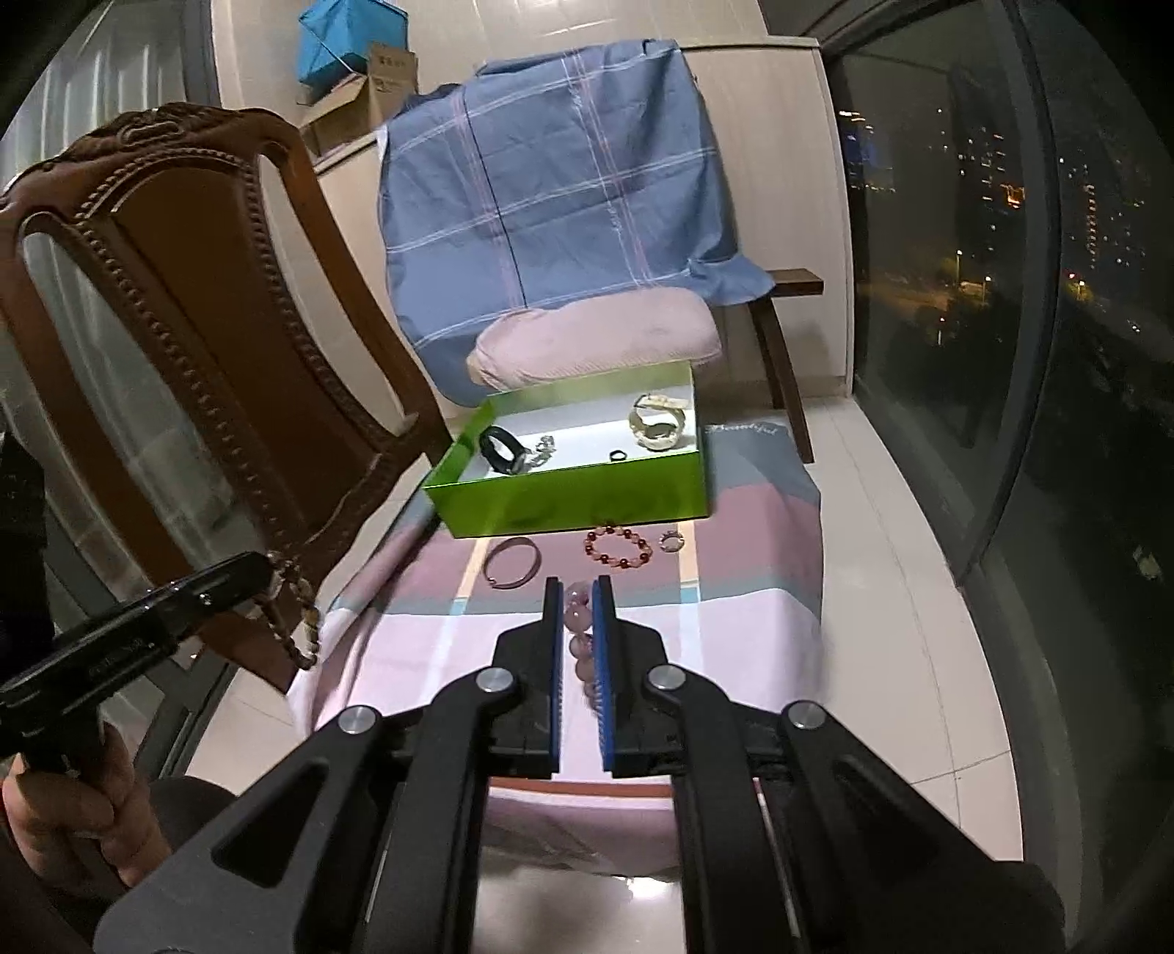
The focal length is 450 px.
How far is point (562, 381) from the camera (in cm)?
57.4
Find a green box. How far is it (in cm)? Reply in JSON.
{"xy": [646, 488], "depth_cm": 39.6}
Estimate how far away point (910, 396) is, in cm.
89.2
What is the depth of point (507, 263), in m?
1.11
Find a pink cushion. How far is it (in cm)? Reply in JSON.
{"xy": [646, 326], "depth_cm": 65.7}
